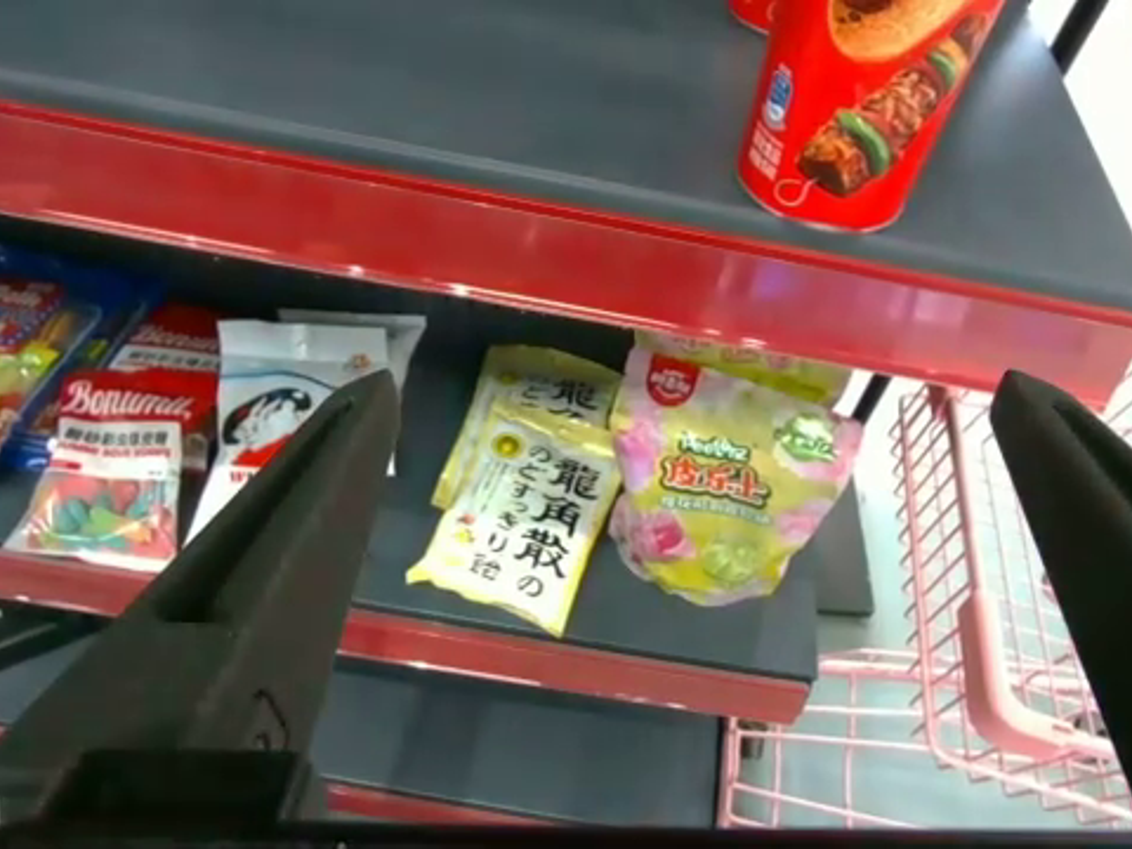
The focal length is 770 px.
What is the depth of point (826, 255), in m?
0.277
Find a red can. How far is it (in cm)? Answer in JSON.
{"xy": [866, 57], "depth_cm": 22.8}
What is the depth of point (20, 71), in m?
0.276
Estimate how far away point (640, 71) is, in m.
0.337
